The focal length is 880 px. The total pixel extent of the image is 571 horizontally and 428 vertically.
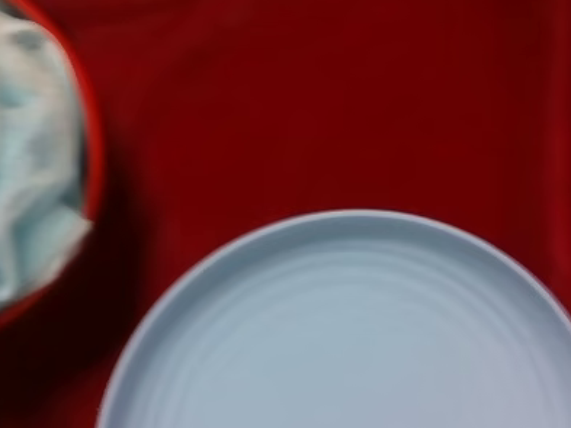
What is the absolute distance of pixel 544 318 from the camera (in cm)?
39.1

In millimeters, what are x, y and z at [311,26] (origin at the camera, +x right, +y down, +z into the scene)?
(12, -86, 408)

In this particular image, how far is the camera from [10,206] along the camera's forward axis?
288 mm

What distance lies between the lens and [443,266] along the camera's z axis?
39.7cm

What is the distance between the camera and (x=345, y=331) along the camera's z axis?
0.402 m

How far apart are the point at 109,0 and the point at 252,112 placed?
0.264 feet

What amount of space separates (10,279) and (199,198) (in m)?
0.118

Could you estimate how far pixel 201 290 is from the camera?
0.379m

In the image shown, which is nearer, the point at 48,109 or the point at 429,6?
the point at 48,109

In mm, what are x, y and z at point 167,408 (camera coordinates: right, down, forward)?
(-52, 86, 387)

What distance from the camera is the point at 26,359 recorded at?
387 mm

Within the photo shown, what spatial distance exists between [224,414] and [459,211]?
0.468ft

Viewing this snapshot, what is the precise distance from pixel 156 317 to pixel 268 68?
4.90 inches

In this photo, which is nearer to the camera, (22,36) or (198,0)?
(22,36)

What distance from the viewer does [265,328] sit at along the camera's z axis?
1.302ft

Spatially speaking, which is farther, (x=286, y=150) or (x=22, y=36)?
(x=286, y=150)

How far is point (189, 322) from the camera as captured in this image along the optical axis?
0.385 m

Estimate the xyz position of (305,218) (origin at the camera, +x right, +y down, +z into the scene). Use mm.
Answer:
(9, 2, 374)

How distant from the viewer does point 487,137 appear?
41.7cm

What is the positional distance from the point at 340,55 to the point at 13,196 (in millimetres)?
179

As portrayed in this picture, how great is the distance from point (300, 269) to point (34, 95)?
145 millimetres
